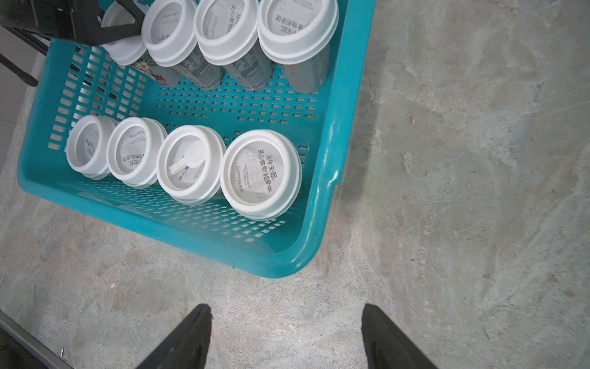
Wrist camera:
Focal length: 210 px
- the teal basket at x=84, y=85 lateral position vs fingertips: Left by 26.8 cm
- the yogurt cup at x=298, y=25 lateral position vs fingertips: Right by 0.8 cm
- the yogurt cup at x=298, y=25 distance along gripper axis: 16.8 cm
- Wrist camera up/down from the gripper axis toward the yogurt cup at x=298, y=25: Up
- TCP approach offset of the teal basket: 23.9 cm
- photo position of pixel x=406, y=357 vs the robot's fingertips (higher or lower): Lower
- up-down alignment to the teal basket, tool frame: Up by 8.6 cm
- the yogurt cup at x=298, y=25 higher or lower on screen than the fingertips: Higher
